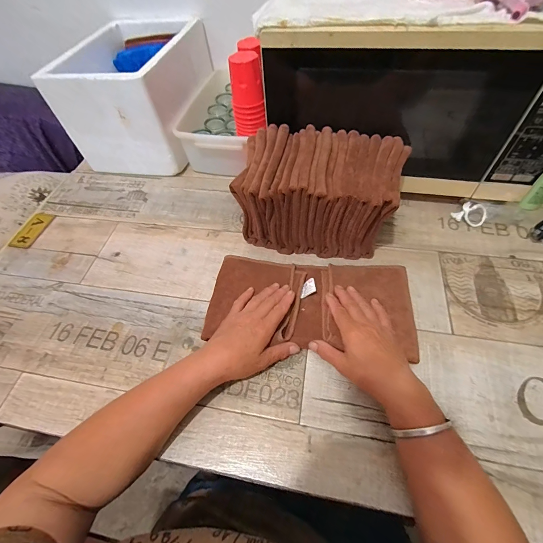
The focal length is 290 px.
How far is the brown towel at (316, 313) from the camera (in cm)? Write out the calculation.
Edges: (210, 299), (415, 323)
Physical span ≈ 30.9 cm
Apparent span = sqrt((415 - 210)^2 + (323 - 299)^2) = 206 px
Depth = focal length * physical span / apparent span = 290 * 30.9 / 206 = 43.5 cm
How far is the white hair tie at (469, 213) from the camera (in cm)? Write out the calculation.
Edges: (450, 214), (487, 214)
Physical span ≈ 6.6 cm
Apparent span = 487 - 450 = 37 px
Depth = focal length * physical span / apparent span = 290 * 6.6 / 37 = 51.7 cm
